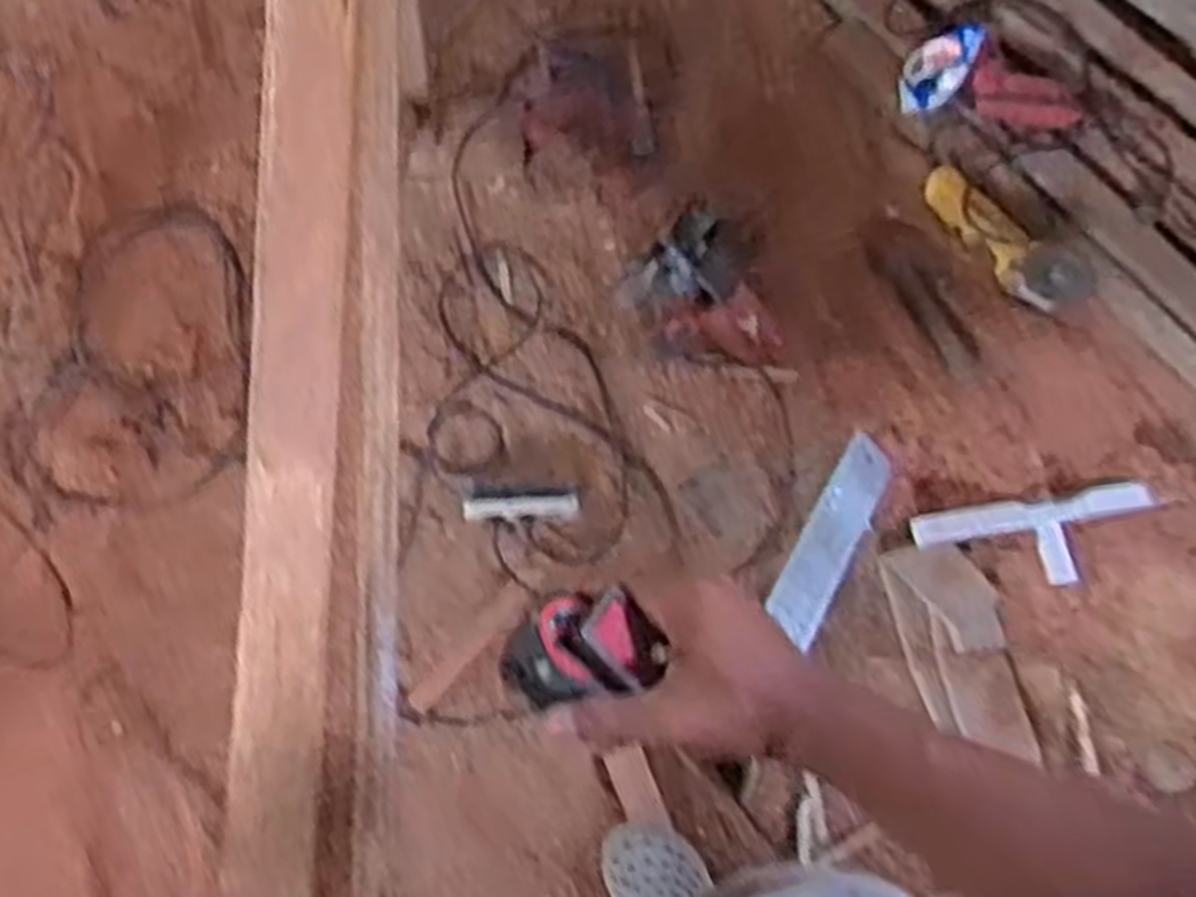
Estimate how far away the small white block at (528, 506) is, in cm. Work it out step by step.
Opposite edges: (462, 510), (580, 506)
Actual size ~ 16.6 cm
Apparent size = sqrt((580 - 462)**2 + (510 - 506)**2) = 118 px
Focal length ~ 1220 px
Distance from the camera = focal length * actual size / apparent size = 1220 * 16.6 / 118 = 171.6 cm
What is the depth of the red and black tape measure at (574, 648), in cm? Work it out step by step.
Opposite edges: (499, 669), (667, 637)
Actual size ~ 9.4 cm
Apparent size = sqrt((667 - 499)**2 + (669 - 637)**2) = 171 px
Distance from the camera = focal length * actual size / apparent size = 1220 * 9.4 / 171 = 67.1 cm
